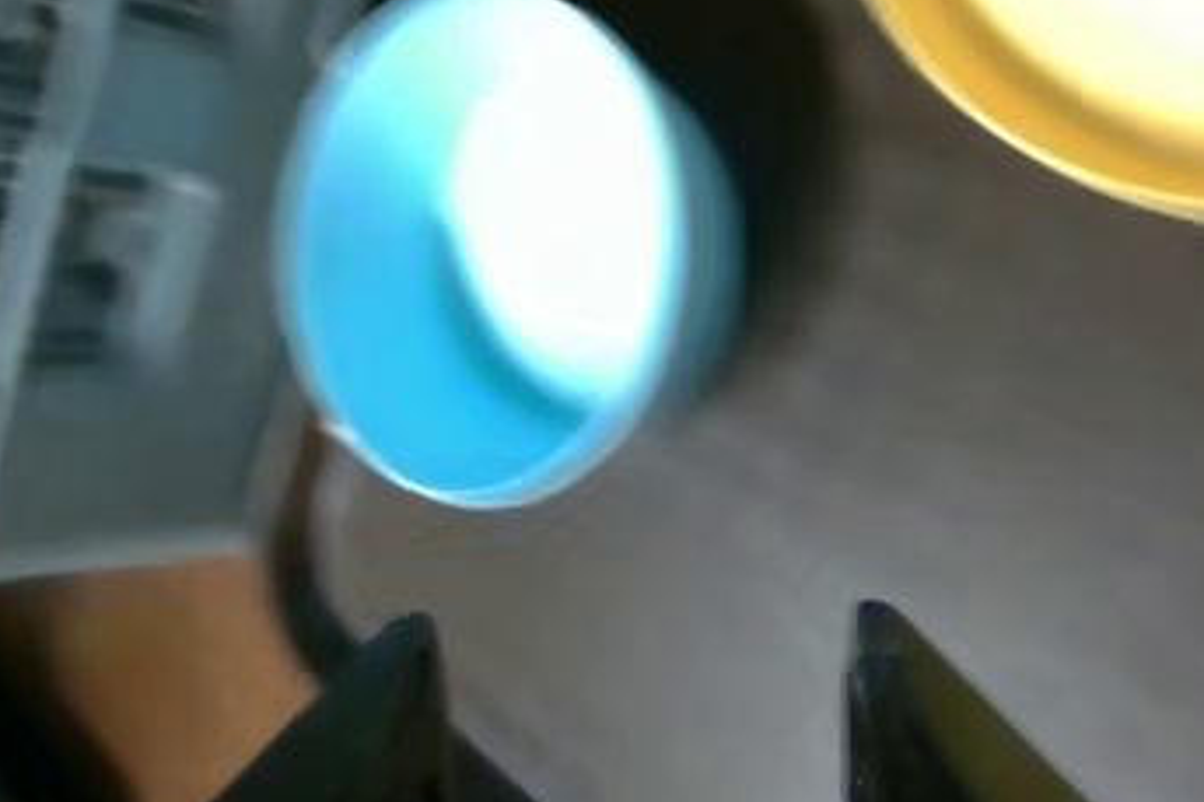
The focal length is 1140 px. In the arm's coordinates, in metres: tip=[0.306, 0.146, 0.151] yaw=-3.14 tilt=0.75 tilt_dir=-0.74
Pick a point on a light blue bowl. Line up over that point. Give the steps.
Light blue bowl: at (481, 393)
Going straight down, the gripper lands at: (1082, 502)
Offset right in the image ≈ -0.149 m
Offset up in the image ≈ 0.018 m
Image right, in the arm's axes = (cos(yaw), sin(yaw)) = (cos(-3.14), sin(-3.14)) = (-1.000, -0.002)
Image up, in the arm's axes = (-sin(yaw), cos(yaw)) = (0.002, -1.000)
Move = offset right × image right + offset up × image up = -0.149 × (-1.000, -0.002) + 0.018 × (0.002, -1.000) = (0.149, -0.018) m
Target = tip + move = (0.306, 0.146) + (0.149, -0.018) = (0.455, 0.128) m
Length of the move = √(0.149² + (-0.018)²) = 0.150 m
Lined up before the move (within 0.02 m)? 0.150 ≥ 0.02, so no
